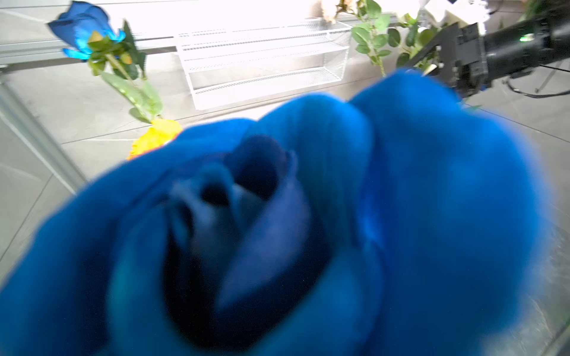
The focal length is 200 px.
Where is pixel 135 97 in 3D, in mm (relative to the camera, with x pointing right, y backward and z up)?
(-198, -265, 91)

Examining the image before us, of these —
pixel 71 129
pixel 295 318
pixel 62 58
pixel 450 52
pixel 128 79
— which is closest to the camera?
pixel 295 318

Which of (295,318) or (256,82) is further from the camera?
(256,82)

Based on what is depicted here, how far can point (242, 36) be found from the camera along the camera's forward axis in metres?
0.512

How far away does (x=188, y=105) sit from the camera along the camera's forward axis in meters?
0.571

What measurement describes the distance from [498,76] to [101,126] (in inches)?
31.25

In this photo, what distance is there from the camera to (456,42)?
24.7 cm

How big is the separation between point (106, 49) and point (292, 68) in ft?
1.624

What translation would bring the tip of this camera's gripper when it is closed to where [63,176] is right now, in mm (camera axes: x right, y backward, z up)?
(-564, -411, 34)

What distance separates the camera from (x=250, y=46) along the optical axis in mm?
524

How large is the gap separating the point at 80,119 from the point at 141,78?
363mm

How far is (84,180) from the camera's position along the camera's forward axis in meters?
0.551

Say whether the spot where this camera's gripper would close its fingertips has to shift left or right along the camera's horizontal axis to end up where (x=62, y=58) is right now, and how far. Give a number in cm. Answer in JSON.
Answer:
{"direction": "left", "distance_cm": 46.8}

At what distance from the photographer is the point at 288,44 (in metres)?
0.553

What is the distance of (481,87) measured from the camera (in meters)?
0.270

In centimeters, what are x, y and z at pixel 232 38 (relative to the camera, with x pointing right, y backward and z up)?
(-13.1, -50.4, 31.3)

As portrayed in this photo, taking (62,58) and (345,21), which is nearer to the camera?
(62,58)

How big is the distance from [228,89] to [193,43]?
0.408 feet

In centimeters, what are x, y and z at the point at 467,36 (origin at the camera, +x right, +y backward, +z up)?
(22.9, -24.9, 15.7)

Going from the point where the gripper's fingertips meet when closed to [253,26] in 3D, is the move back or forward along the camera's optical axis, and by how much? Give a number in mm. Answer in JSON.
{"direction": "forward", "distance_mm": 422}

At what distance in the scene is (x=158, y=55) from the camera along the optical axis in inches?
18.84

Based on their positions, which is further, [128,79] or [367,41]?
[367,41]

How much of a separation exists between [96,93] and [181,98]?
181mm

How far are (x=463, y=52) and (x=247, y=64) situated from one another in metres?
0.487

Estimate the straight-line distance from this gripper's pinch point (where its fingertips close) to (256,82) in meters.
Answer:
0.575

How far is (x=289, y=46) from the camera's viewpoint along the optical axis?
21.65 inches

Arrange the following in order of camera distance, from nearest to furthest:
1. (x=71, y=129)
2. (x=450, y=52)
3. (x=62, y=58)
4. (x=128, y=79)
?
(x=450, y=52)
(x=128, y=79)
(x=62, y=58)
(x=71, y=129)
